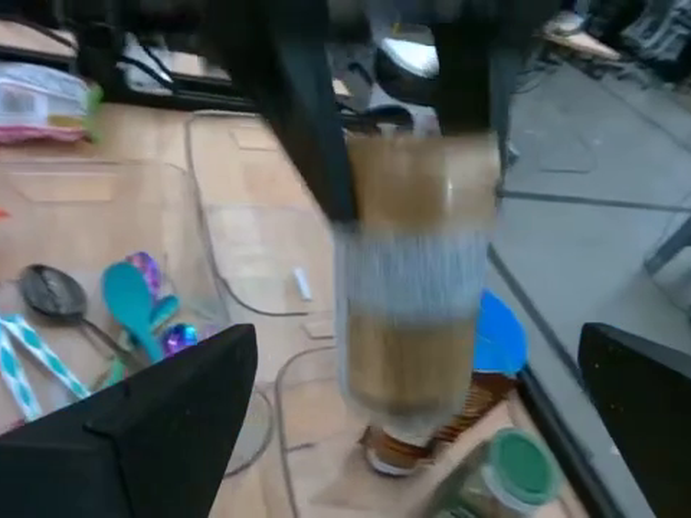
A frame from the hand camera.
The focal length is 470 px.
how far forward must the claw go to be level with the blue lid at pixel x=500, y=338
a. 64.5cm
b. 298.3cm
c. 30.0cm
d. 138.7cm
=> c. 30.0cm
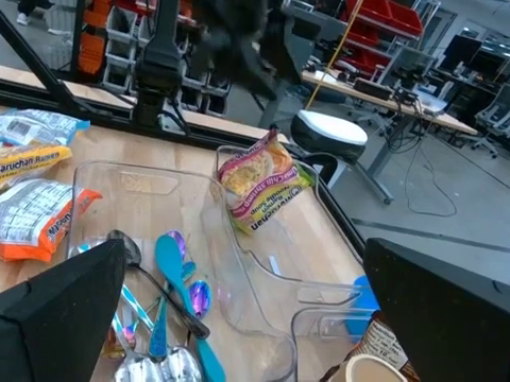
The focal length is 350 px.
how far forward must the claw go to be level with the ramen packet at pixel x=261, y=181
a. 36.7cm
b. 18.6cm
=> a. 36.7cm
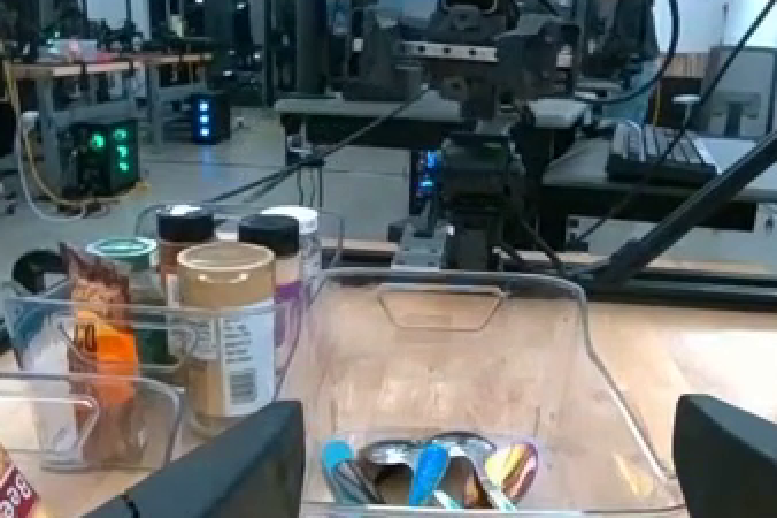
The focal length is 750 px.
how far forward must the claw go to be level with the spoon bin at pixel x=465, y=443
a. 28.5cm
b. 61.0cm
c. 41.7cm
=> a. 28.5cm
